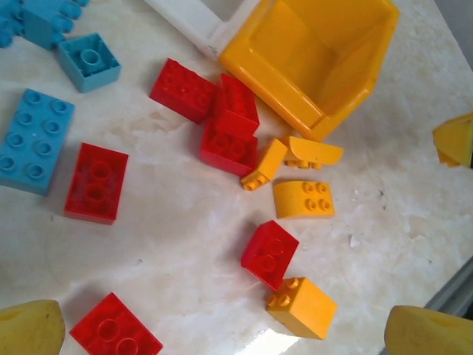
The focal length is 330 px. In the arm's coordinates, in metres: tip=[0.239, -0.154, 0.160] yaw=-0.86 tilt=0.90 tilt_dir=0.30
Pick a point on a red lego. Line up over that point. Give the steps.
Red lego: at (111, 333)
Spot straight below the gripper: (133, 318)
Gap right in the image ≈ -0.011 m
Gap up in the image ≈ -0.009 m
Image right, in the arm's axes = (cos(yaw), sin(yaw)) = (cos(-0.86), sin(-0.86)) = (0.652, -0.758)
Image up, in the arm's axes = (-sin(yaw), cos(yaw)) = (0.758, 0.652)
Move = gap right · image right + gap up · image up = -0.011 · (0.652, -0.758) + (-0.009) · (0.758, 0.652) = (-0.014, 0.002) m
New position = tip + move = (0.239, -0.154) + (-0.014, 0.002) = (0.225, -0.152) m
Distance to move = √((-0.014)² + 0.002²) = 0.014 m
Lined up before moving (within 0.02 m)? 0.014 < 0.02, so yes
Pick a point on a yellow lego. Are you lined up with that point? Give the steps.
Yellow lego: at (300, 305)
Spot straight below the gripper: (133, 318)
Gap right in the image ≈ 0.122 m
Gap up in the image ≈ 0.010 m
Image right, in the arm's axes = (cos(yaw), sin(yaw)) = (cos(-0.86), sin(-0.86)) = (0.652, -0.758)
Image up, in the arm's axes = (-sin(yaw), cos(yaw)) = (0.758, 0.652)
Move = gap right · image right + gap up · image up = 0.122 · (0.652, -0.758) + 0.010 · (0.758, 0.652) = (0.087, -0.086) m
New position = tip + move = (0.239, -0.154) + (0.087, -0.086) = (0.326, -0.240) m
Distance to move = √(0.087² + (-0.086)²) = 0.122 m
Lined up (within 0.02 m)? 0.122 ≥ 0.02, so no
